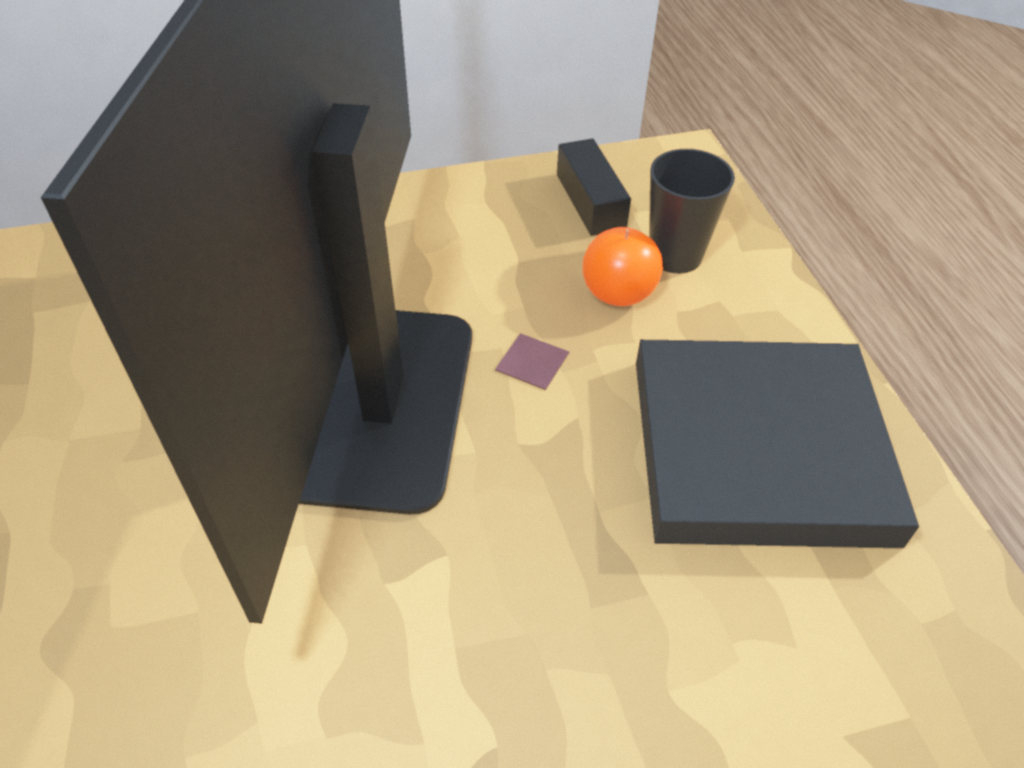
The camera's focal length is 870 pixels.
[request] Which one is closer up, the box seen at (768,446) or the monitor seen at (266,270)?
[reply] monitor
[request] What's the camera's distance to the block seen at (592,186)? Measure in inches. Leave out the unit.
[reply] 35.6
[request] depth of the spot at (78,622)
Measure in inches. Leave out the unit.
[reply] 24.9
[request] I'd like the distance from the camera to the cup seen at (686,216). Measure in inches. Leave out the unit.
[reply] 32.1
